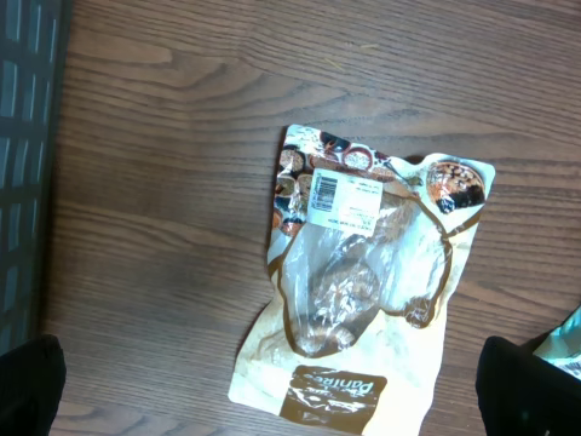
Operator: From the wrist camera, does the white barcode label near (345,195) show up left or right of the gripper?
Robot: Right.
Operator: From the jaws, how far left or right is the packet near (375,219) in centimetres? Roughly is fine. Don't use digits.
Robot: Right eight centimetres.
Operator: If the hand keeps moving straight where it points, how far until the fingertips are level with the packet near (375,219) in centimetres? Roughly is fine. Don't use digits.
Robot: Eighteen centimetres.
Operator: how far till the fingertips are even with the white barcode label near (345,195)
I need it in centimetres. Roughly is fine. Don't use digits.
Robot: Eighteen centimetres.
